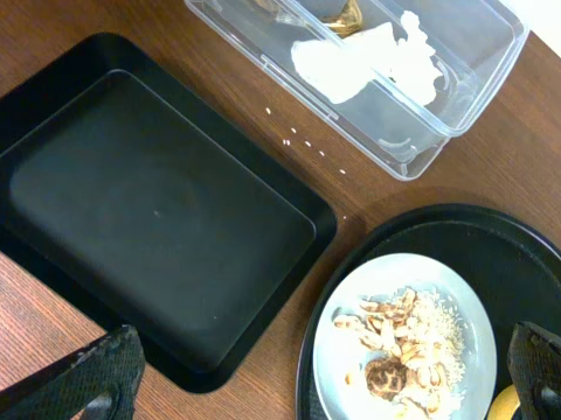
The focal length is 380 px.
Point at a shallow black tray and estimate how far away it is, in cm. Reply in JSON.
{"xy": [119, 190], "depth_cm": 32.9}
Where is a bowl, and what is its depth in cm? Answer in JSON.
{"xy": [396, 272], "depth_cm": 37.2}
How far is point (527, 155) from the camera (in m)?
0.479
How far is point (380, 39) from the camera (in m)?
0.419
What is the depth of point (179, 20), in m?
0.388
